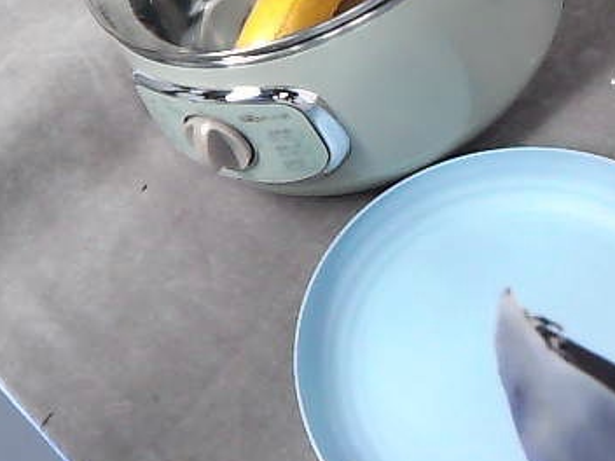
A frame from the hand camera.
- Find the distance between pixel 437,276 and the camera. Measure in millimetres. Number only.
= 410
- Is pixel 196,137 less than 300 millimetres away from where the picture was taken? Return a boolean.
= false
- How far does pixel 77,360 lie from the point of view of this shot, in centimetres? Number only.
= 47.1
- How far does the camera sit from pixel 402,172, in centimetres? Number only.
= 41.8
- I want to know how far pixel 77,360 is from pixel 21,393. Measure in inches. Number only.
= 1.7
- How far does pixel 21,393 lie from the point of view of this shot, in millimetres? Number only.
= 476
